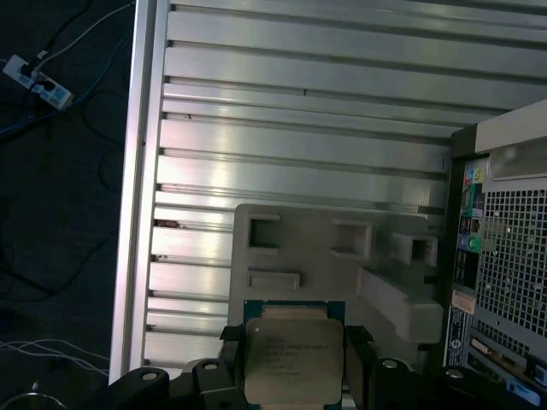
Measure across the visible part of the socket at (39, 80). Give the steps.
Actual size: about 7.4 cm
Edge pixels: (32, 92), (44, 74)
Apparent size = sqrt((44 - 32)^2 + (92 - 74)^2) = 22 px
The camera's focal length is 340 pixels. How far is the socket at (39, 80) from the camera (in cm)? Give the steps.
Depth = focal length * actual size / apparent size = 340 * 7.4 / 22 = 114.4 cm
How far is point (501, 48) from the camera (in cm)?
38.0
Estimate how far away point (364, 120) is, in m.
0.378
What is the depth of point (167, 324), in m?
0.378
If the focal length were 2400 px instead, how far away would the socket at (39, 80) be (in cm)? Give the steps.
Depth = focal length * actual size / apparent size = 2400 * 7.4 / 22 = 807.3 cm
